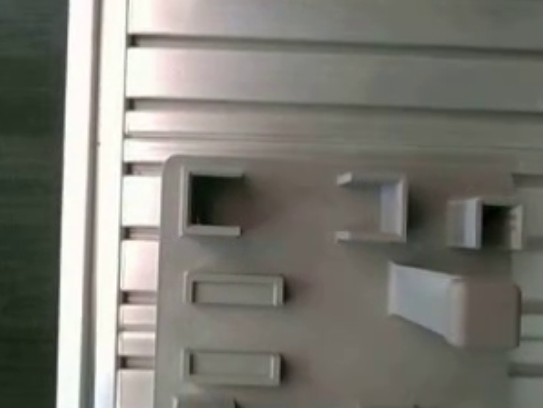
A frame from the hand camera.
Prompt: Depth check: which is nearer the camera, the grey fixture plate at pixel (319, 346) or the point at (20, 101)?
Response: The grey fixture plate at pixel (319, 346) is the nearer one.

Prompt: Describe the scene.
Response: A flat grey piece with raised U-shaped brackets, two rectangular frames and a larger block-like part lies on a silver metal surface with parallel grooves. A pale edge runs down the left side, with a dark area beyond it.

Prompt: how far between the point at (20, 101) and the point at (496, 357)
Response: They're about 104.3 centimetres apart.

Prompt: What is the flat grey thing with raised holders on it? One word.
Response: Plate

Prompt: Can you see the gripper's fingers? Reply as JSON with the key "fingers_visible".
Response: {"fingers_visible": false}

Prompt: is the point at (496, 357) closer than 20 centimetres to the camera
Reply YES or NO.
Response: NO

